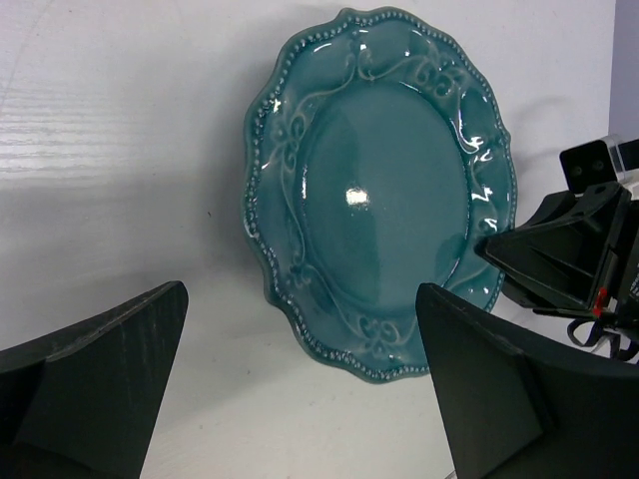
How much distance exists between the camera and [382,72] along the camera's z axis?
0.674 ft

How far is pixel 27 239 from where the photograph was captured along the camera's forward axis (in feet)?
0.534

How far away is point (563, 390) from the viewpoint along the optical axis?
0.205ft

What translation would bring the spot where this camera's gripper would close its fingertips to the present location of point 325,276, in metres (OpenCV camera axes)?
(0.011, -0.001, 0.050)

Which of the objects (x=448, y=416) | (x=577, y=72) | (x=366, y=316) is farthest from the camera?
(x=577, y=72)

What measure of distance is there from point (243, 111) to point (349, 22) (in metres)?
0.072

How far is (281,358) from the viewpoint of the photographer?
0.248m

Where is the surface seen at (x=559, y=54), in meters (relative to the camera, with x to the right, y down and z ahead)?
(0.274, -0.216, 0.433)

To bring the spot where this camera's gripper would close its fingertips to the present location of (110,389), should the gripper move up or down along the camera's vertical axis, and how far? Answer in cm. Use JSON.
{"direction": "down", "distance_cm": 1.9}

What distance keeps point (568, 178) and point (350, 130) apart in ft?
0.796

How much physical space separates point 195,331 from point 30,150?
114 millimetres

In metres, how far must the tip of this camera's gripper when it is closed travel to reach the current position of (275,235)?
0.031

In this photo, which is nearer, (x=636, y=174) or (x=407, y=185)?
(x=407, y=185)

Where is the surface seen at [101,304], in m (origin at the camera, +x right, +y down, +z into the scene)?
(-0.101, 0.028, 0.182)

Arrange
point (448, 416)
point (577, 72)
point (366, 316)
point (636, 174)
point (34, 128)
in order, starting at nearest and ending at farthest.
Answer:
point (448, 416) < point (34, 128) < point (366, 316) < point (636, 174) < point (577, 72)

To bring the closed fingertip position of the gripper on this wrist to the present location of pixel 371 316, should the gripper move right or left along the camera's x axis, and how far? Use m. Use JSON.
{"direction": "right", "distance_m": 0.036}

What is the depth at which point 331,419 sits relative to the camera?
0.921ft

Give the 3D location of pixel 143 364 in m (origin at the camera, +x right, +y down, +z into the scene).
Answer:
(-0.050, 0.035, 0.113)

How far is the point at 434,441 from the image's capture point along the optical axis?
0.363 m

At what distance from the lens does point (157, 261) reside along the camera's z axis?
19.6 centimetres

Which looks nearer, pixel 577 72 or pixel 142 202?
pixel 142 202

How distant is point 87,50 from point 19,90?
0.033 metres

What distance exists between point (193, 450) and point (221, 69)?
0.210 m

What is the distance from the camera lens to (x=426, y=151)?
0.770ft

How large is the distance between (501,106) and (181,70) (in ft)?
1.010

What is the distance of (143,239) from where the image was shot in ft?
0.626

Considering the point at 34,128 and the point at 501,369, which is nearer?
the point at 501,369
